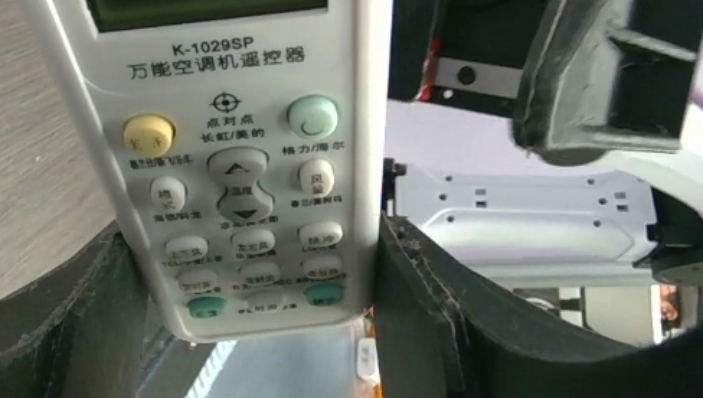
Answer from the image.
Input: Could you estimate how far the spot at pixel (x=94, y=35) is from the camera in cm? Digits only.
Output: 7.9
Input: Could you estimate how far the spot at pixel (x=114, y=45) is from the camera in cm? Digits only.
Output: 8.1
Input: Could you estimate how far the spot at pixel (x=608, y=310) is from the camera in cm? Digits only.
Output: 100.9
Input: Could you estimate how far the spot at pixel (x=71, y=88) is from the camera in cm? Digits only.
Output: 8.5
